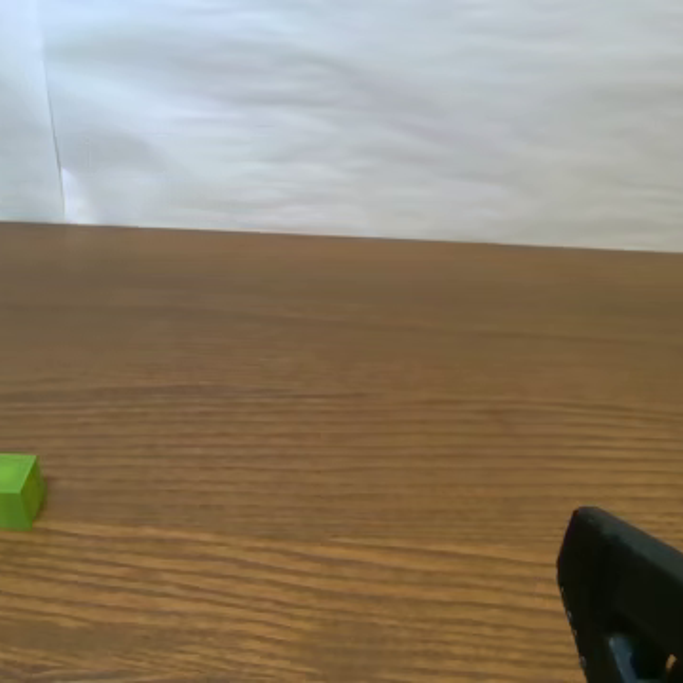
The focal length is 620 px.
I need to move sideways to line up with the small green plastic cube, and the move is 0.124 metres to the left.
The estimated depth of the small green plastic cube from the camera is 0.300 metres.
